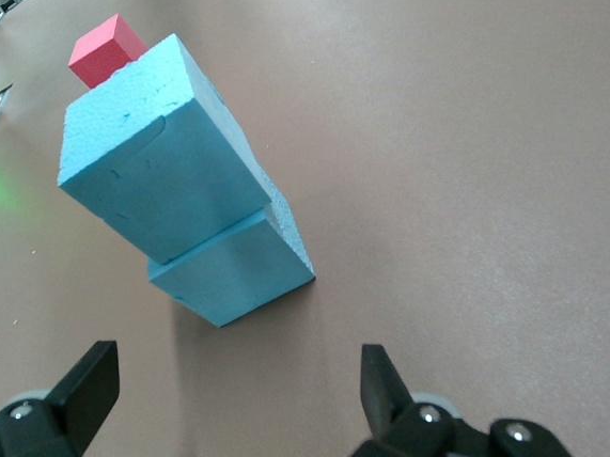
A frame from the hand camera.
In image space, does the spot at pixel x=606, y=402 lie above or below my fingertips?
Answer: below
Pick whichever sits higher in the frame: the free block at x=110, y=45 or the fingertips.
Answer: the free block at x=110, y=45
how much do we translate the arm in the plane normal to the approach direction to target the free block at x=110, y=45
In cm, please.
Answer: 15.0 to the left, 18.9 up
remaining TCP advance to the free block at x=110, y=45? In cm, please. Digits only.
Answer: 28.1
